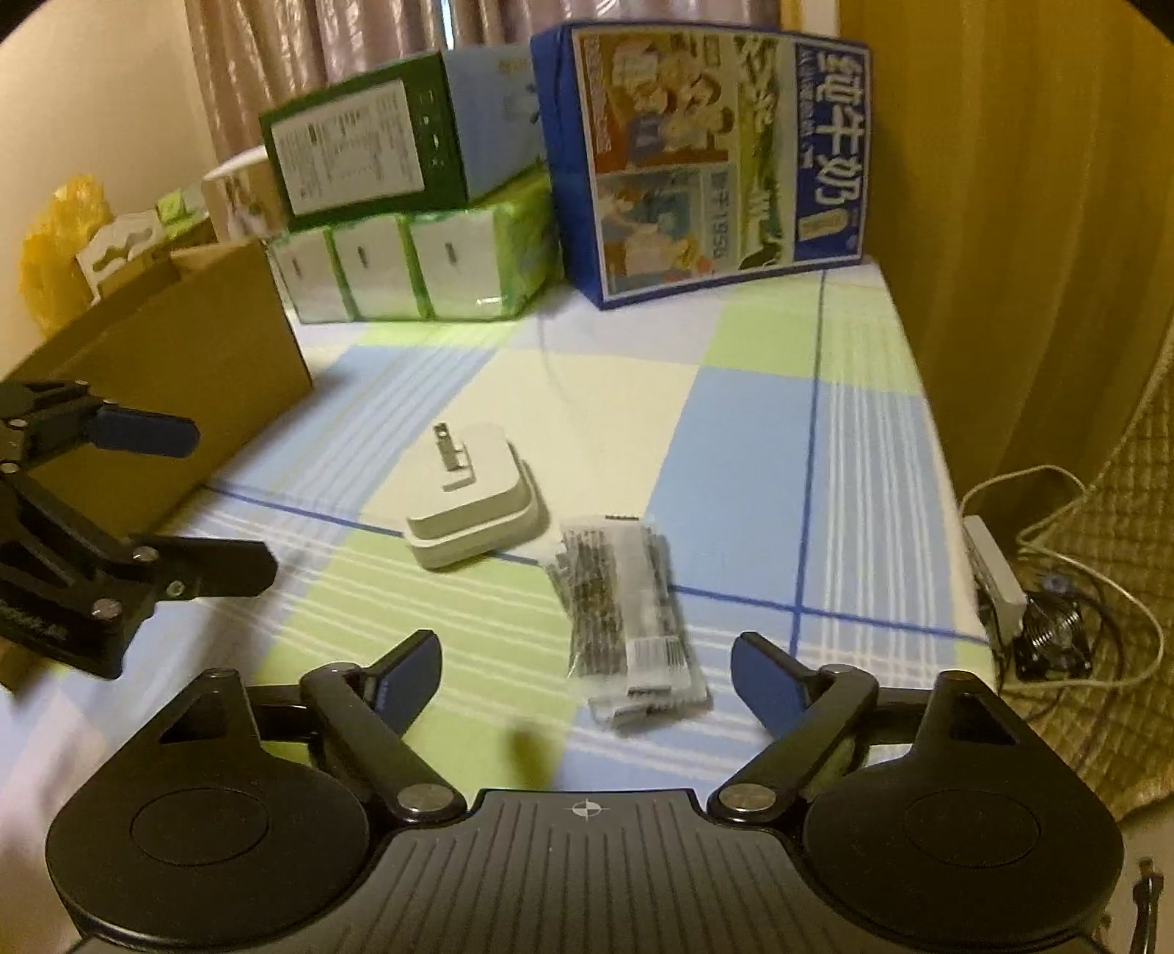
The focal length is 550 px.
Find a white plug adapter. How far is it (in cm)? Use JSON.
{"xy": [470, 501], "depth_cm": 23.5}
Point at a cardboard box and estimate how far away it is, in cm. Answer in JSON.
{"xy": [430, 130], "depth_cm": 31.6}
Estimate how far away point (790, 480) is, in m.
0.262
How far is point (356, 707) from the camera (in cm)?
7.9
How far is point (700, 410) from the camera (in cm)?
31.0
